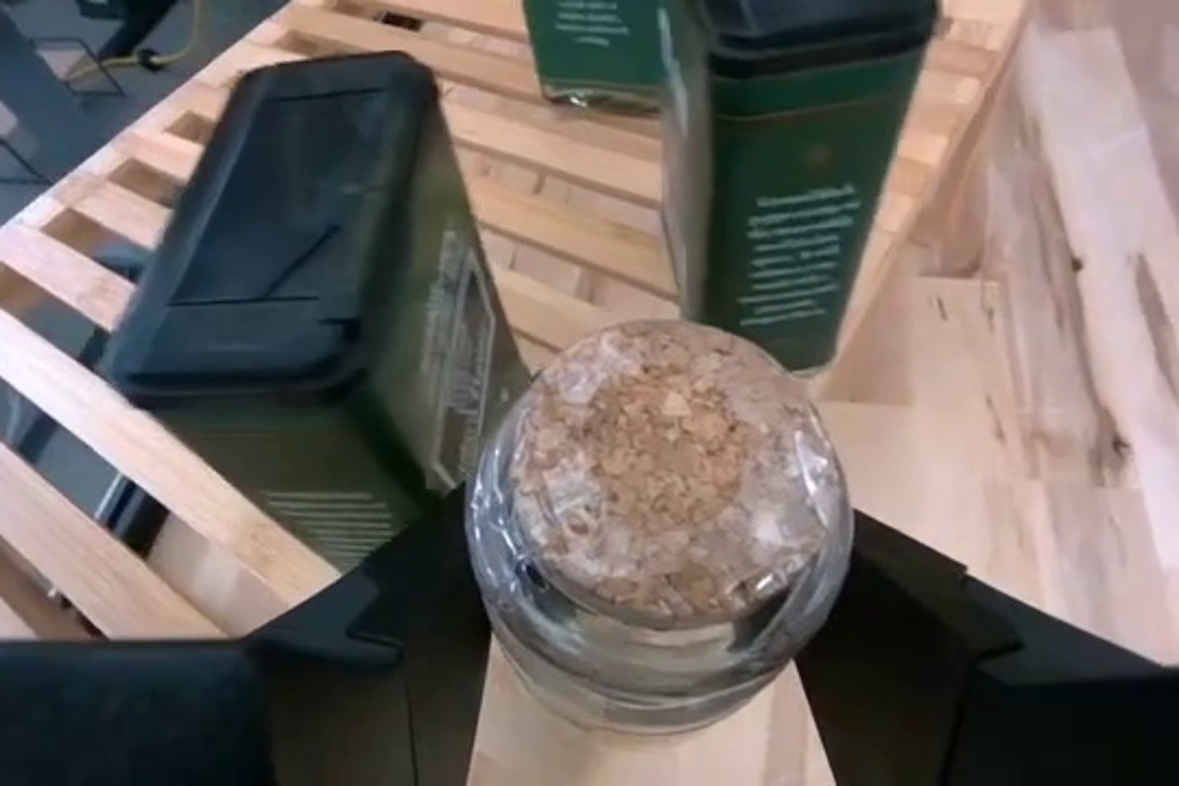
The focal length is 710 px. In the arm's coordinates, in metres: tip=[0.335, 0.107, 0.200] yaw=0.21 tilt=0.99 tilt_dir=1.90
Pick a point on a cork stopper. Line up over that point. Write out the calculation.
Cork stopper: pixel (671, 466)
Going straight down, the gripper lands at: (619, 524)
Gap right in the image ≈ 0.009 m
Gap up in the image ≈ -0.012 m (as if seen from straight overhead; perspective puts the point's pixel above the landing spot)
Image right, in the arm's axes = (cos(yaw), sin(yaw)) = (cos(0.21), sin(0.21)) = (0.978, 0.208)
Image up, in the arm's axes = (-sin(yaw), cos(yaw)) = (-0.208, 0.978)
Move = gap right × image right + gap up × image up = 0.009 × (0.978, 0.208) + (-0.012) × (-0.208, 0.978) = (0.011, -0.010) m
Goal = tip + move = (0.335, 0.107) + (0.011, -0.010) = (0.346, 0.097) m
Distance to move = √(0.011² + (-0.010)²) = 0.015 m
Lined up before moving (within 0.02 m)? 0.015 < 0.02, so yes
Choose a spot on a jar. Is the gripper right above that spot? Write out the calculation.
Jar: pixel (662, 516)
Going straight down, the gripper lands at: (619, 524)
Gap right in the image ≈ 0.008 m
Gap up in the image ≈ -0.017 m
Image right, in the arm's axes = (cos(yaw), sin(yaw)) = (cos(0.21), sin(0.21)) = (0.978, 0.208)
Image up, in the arm's axes = (-sin(yaw), cos(yaw)) = (-0.208, 0.978)
Move = gap right × image right + gap up × image up = 0.008 × (0.978, 0.208) + (-0.017) × (-0.208, 0.978) = (0.011, -0.015) m
Goal = tip + move = (0.335, 0.107) + (0.011, -0.015) = (0.346, 0.092) m
Distance to move = √(0.011² + (-0.015)²) = 0.019 m
Lined up (within 0.02 m)? 0.019 < 0.02, so yes
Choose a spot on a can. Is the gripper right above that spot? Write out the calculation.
Can: pixel (313, 348)
Going straight down, the gripper lands at: (619, 524)
Gap right in the image ≈ -0.028 m
Gap up in the image ≈ 0.002 m
Image right, in the arm's axes = (cos(yaw), sin(yaw)) = (cos(0.21), sin(0.21)) = (0.978, 0.208)
Image up, in the arm's axes = (-sin(yaw), cos(yaw)) = (-0.208, 0.978)
Move = gap right × image right + gap up × image up = -0.028 × (0.978, 0.208) + 0.002 × (-0.208, 0.978) = (-0.028, -0.004) m
Goal = tip + move = (0.335, 0.107) + (-0.028, -0.004) = (0.307, 0.103) m
Distance to move = √((-0.028)² + (-0.004)²) = 0.028 m
Lined up (within 0.02 m)? 0.028 ≥ 0.02, so no
